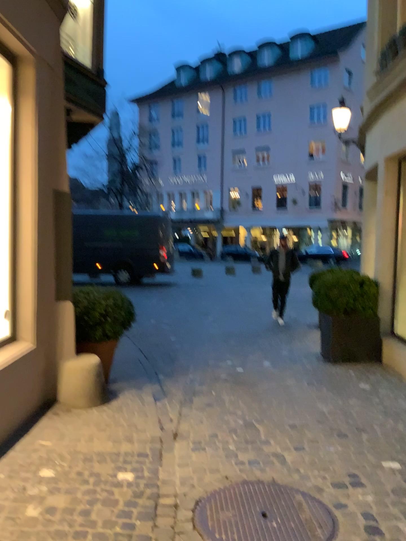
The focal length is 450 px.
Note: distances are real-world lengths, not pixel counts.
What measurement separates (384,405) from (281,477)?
168 centimetres

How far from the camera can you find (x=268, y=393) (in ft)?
14.1

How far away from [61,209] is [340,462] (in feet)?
9.78

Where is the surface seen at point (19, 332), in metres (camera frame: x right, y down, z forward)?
(-1.49, 0.55, 3.65)

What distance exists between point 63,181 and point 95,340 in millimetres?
1555

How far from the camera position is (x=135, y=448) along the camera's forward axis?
308 centimetres

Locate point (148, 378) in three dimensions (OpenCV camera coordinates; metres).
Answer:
(-0.57, 1.20, 4.73)

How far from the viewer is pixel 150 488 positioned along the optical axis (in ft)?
8.40

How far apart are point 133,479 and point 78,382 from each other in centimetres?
142

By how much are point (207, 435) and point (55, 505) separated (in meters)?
1.27

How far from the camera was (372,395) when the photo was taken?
4227 millimetres

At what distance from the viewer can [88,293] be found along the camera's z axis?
464cm

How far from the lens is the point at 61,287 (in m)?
4.00

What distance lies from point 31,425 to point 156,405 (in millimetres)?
1047

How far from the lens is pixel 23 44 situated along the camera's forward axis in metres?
3.24

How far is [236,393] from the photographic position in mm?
4340

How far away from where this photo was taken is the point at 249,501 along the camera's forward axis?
7.97 ft

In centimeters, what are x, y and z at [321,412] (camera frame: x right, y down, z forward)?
(101, 125, 380)
